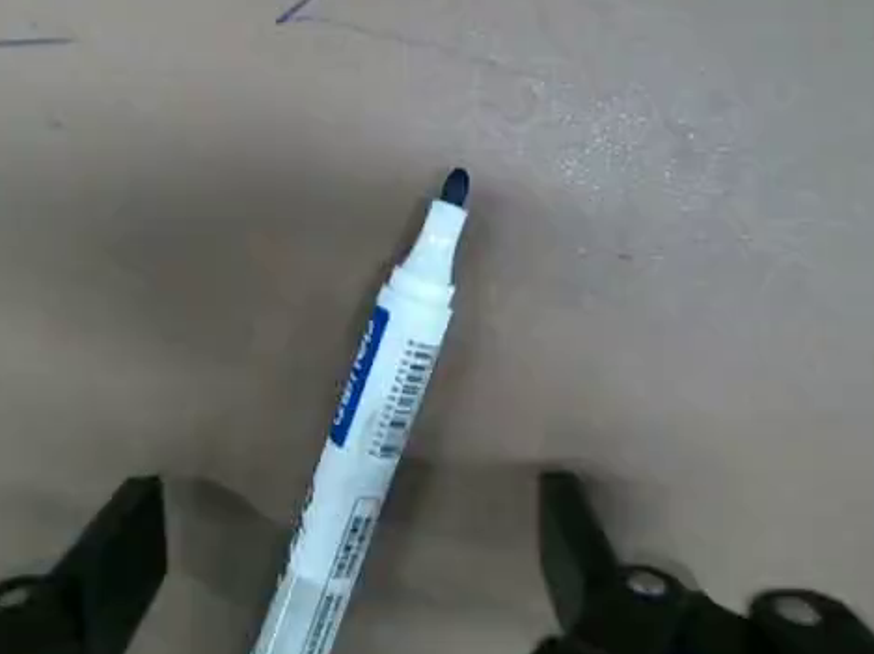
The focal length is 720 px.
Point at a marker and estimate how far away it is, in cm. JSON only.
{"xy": [377, 408], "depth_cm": 14.1}
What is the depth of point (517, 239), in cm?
14.6
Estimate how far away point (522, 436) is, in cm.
14.8
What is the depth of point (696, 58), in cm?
14.2
